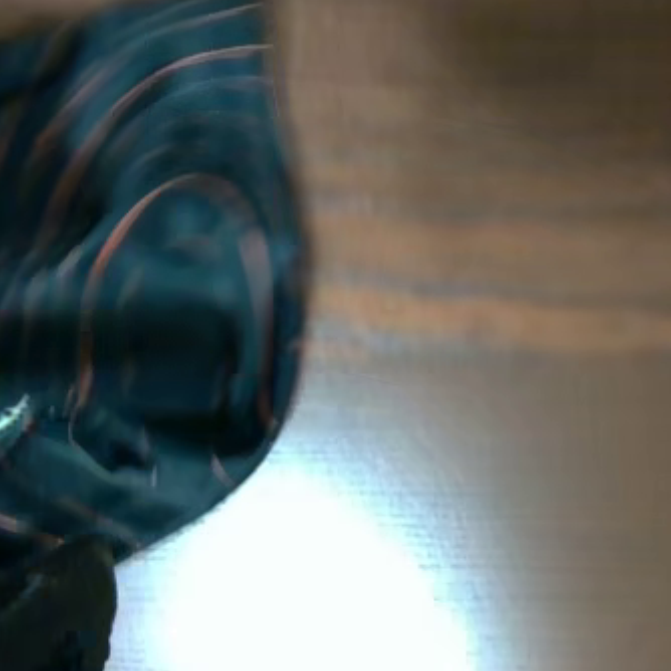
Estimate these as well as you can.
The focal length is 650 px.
is the black fabric seen at (33, 252) more right than the gripper fingers
Answer:
No.
Tell me the distance between the camera and the black fabric seen at (33, 252). No need to be exact.
Answer:
22 centimetres.
